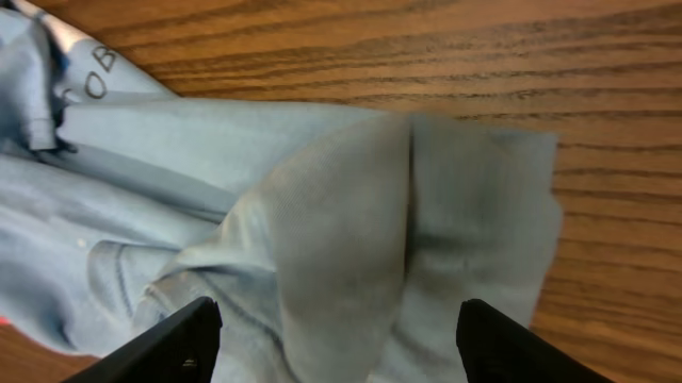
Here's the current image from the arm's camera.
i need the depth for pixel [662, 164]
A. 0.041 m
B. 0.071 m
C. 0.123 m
C. 0.123 m
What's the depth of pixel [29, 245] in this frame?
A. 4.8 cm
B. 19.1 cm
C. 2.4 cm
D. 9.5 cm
B. 19.1 cm
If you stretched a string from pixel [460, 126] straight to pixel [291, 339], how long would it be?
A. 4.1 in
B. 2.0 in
A. 4.1 in
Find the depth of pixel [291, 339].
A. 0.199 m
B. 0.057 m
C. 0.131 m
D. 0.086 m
C. 0.131 m
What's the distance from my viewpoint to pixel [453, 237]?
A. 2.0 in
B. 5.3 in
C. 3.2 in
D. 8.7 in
B. 5.3 in
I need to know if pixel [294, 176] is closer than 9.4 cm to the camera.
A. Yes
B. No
B. No
